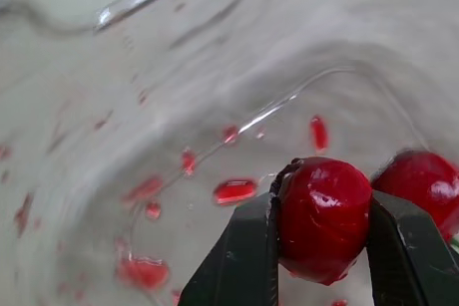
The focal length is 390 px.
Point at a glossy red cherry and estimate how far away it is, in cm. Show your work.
Position in the image: (325, 193)
Edge pixels: (314, 280), (327, 158)
Apparent size = sqrt((327 - 314)**2 + (280 - 158)**2) = 123 px
Actual size ~ 2.9 cm
Distance = focal length * actual size / apparent size = 390 * 2.9 / 123 = 9.2 cm
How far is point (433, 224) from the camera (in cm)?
7.5
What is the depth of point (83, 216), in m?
0.112
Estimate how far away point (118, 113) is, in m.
0.113
